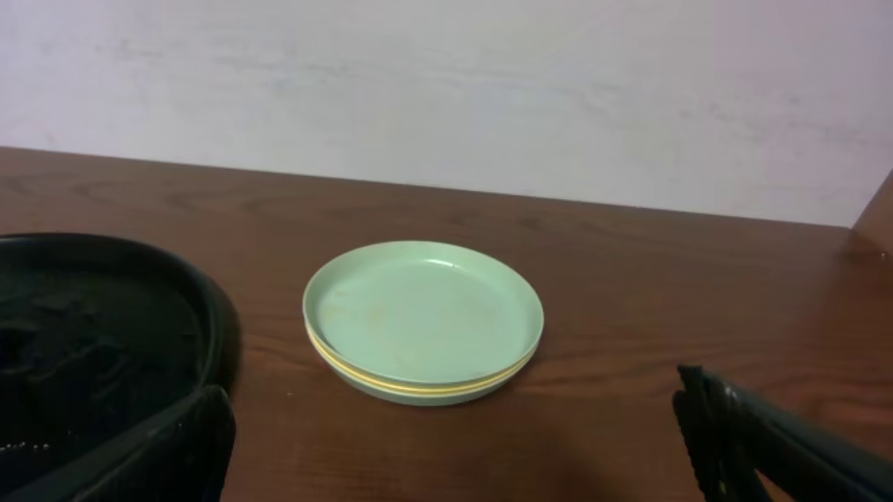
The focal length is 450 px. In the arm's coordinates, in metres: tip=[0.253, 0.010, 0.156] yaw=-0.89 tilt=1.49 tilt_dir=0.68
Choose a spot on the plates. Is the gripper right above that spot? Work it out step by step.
Plates: at (423, 321)
Going straight down, the gripper lands: below the image
Error right in the image ≈ -0.005 m
Error up in the image ≈ 0.224 m
Image right, in the arm's axes = (cos(yaw), sin(yaw)) = (cos(-0.89), sin(-0.89)) = (0.629, -0.777)
Image up, in the arm's axes = (-sin(yaw), cos(yaw)) = (0.777, 0.629)
Move = error right × image right + error up × image up = -0.005 × (0.629, -0.777) + 0.224 × (0.777, 0.629) = (0.171, 0.145) m
Goal = tip + move = (0.253, 0.010) + (0.171, 0.145) = (0.424, 0.155) m
Distance to move = √(0.171² + 0.145²) = 0.224 m
Lined up (within 0.02 m)? 0.224 ≥ 0.02, so no
